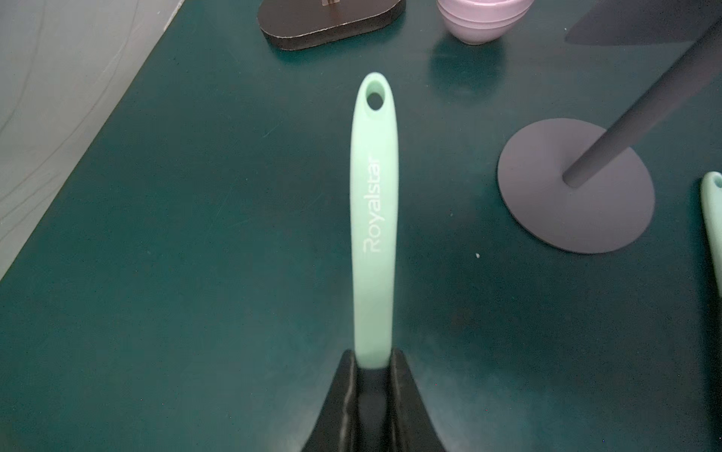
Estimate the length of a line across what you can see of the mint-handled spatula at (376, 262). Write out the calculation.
Actual span ≈ 1.2 cm
Edges: (352, 262), (395, 262)
Apparent span = 395 - 352 = 43 px
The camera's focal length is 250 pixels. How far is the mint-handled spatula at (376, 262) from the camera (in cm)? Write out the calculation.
Depth = focal length * actual span / apparent span = 250 * 1.2 / 43 = 7.0 cm
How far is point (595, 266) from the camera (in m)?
0.22
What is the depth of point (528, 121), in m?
0.28
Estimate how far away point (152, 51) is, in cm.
40.8
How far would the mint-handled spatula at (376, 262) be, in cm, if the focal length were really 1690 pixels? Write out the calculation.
Depth = focal length * actual span / apparent span = 1690 * 1.2 / 43 = 47.2 cm
